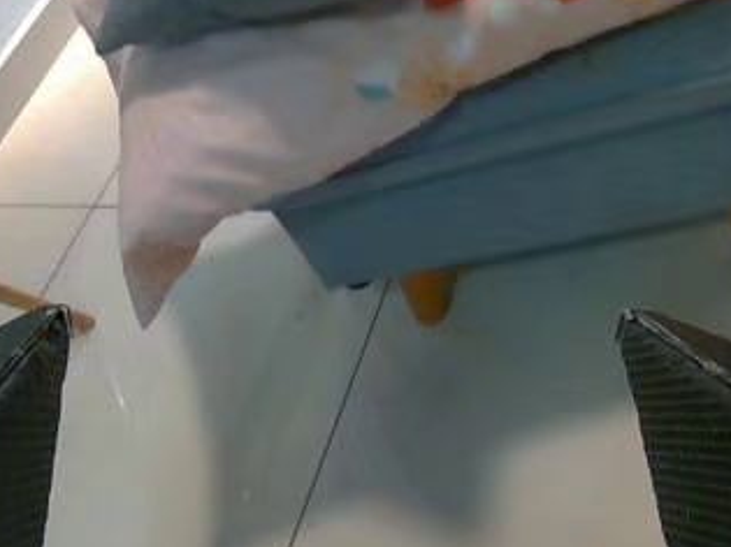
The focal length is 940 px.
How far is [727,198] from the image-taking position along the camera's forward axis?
84.3 cm

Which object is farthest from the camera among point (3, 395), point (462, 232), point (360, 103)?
point (462, 232)

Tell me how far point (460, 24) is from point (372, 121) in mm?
91

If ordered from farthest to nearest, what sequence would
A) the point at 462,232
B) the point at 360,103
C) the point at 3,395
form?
the point at 462,232
the point at 360,103
the point at 3,395

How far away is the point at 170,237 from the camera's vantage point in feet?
2.324

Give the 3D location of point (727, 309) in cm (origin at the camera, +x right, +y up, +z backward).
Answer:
(35.5, -3.4, -97.2)

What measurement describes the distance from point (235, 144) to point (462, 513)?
47.0 centimetres

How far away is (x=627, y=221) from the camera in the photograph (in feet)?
2.871

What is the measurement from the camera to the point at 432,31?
64.4 cm

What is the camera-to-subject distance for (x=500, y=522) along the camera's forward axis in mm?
935

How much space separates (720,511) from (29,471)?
6.6 centimetres

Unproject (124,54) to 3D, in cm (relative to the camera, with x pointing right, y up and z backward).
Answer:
(-19.9, 18.1, -75.0)

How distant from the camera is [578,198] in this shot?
846 millimetres

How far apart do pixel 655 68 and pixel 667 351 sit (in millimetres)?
620

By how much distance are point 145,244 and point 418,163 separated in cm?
23.8

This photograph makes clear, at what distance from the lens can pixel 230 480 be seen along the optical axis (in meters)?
1.097

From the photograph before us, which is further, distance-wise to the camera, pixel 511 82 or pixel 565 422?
pixel 565 422

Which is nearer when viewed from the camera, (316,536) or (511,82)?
(511,82)

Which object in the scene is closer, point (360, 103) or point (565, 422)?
point (360, 103)

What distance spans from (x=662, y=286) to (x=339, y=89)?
1.659 feet

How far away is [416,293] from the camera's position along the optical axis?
1078mm

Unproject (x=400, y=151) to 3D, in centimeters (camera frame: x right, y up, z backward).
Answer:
(2.7, 10.0, -77.3)

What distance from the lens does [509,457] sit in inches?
38.20
